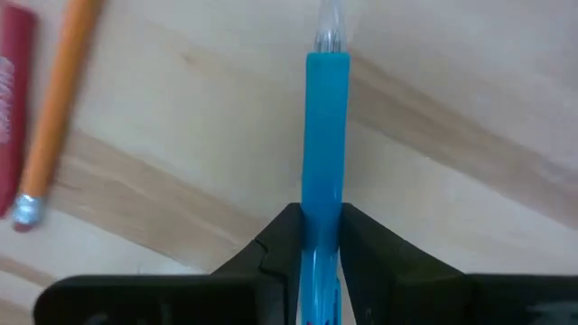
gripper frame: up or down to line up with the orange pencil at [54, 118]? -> Go up.
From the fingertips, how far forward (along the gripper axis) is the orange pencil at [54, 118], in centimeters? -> 1.6 centimeters forward.
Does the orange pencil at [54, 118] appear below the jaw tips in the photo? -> No.
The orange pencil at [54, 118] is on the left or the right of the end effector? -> For the orange pencil at [54, 118], it's left.
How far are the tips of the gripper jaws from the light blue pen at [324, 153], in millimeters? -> It measures 27 millimeters.
